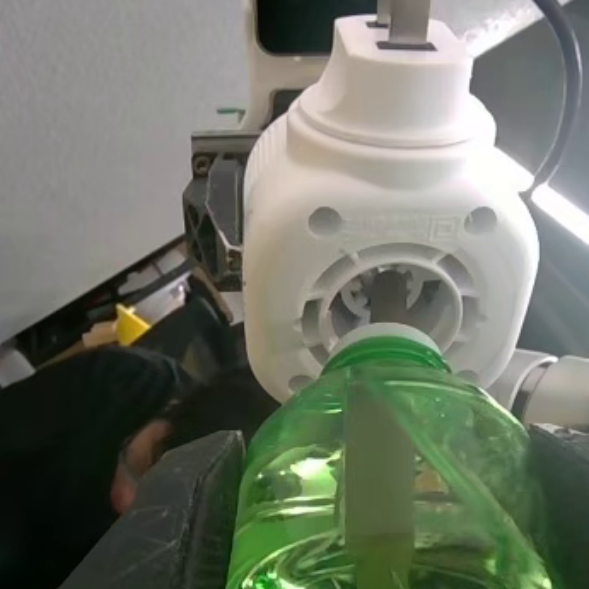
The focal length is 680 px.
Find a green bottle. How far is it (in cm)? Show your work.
Location: (388, 579)
Endpoints: (238, 519), (540, 519)
Span in the image = 540 - 238 = 302 px
Physical span ~ 4.0 cm
Depth = focal length * physical span / span in the image = 680 * 4.0 / 302 = 9.0 cm
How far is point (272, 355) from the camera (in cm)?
12.9
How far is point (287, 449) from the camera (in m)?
0.097
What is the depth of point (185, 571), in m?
0.067
